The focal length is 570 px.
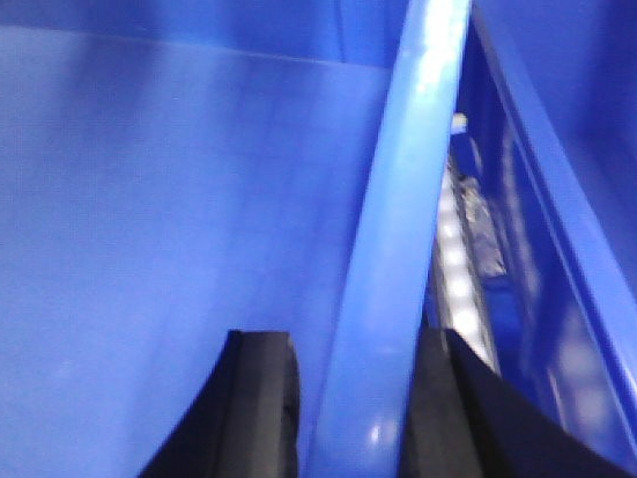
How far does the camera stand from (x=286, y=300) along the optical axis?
283mm

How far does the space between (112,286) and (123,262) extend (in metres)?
0.014

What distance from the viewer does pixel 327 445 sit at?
101mm

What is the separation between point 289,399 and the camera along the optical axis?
96 millimetres

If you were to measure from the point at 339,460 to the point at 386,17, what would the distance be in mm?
297

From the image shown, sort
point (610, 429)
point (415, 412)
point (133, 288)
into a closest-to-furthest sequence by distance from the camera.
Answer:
point (415, 412) → point (610, 429) → point (133, 288)

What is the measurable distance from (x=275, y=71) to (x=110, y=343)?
189mm

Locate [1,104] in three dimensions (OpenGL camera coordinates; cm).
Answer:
(-19.0, 8.1, -34.9)

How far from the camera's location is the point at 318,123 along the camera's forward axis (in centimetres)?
33.7

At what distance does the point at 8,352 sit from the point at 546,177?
0.278 meters

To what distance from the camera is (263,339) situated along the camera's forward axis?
0.106m

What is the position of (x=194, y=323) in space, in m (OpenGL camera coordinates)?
(-0.060, -0.041, -0.280)

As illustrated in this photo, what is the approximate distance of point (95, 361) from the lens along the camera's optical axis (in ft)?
0.899

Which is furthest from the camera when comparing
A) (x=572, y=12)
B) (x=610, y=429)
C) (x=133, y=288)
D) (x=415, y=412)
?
(x=572, y=12)

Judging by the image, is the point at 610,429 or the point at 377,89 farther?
the point at 377,89

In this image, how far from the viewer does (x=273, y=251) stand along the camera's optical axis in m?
0.299

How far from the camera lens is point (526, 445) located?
7.6 cm

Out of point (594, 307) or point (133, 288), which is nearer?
point (594, 307)

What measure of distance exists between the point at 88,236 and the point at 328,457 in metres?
0.244

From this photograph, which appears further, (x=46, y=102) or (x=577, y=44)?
(x=577, y=44)

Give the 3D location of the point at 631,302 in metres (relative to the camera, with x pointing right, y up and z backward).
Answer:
(0.137, -0.028, -0.248)

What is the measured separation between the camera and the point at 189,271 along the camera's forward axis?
11.62 inches

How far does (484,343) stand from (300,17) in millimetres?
269
